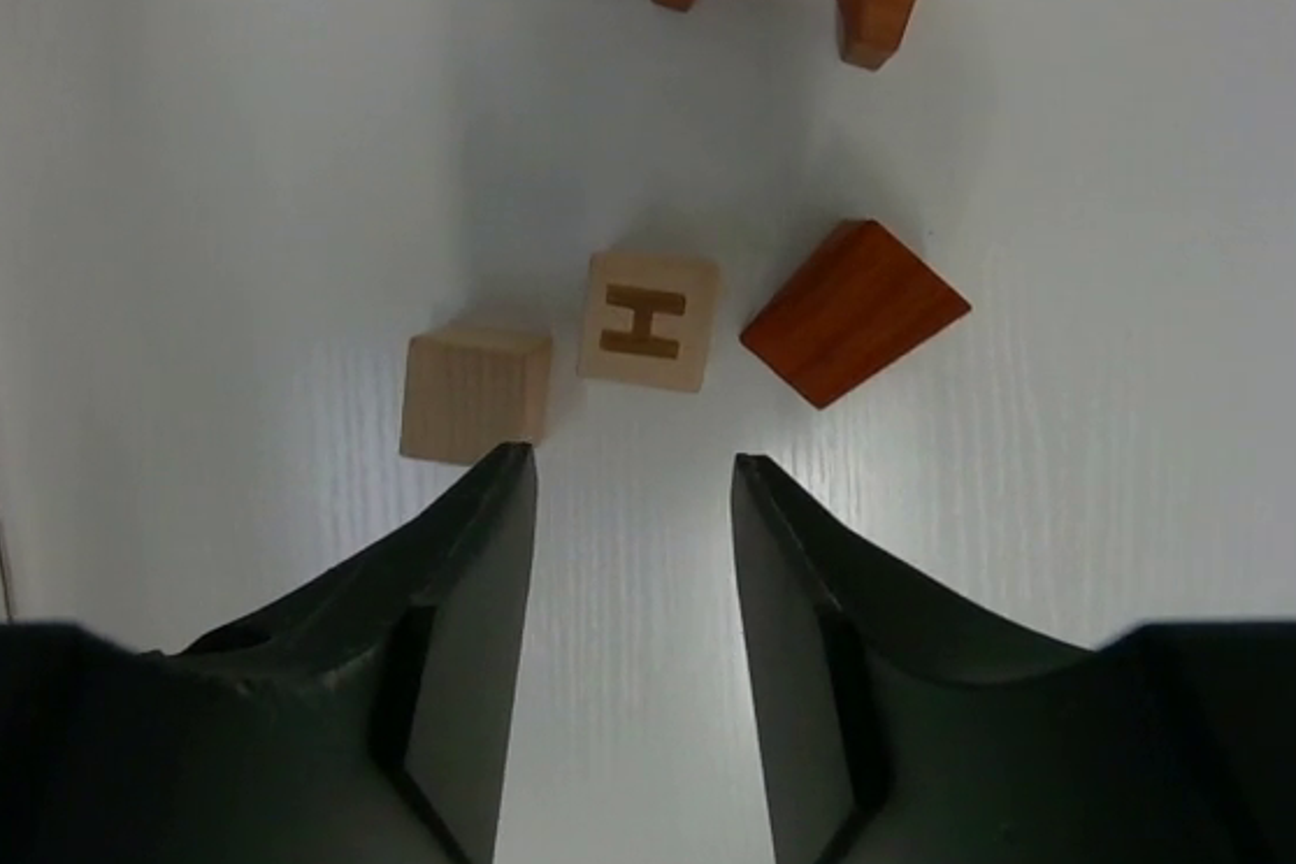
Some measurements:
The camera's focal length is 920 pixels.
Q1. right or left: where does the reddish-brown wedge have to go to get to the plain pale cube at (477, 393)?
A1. Left

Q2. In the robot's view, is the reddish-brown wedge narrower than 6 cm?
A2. Yes

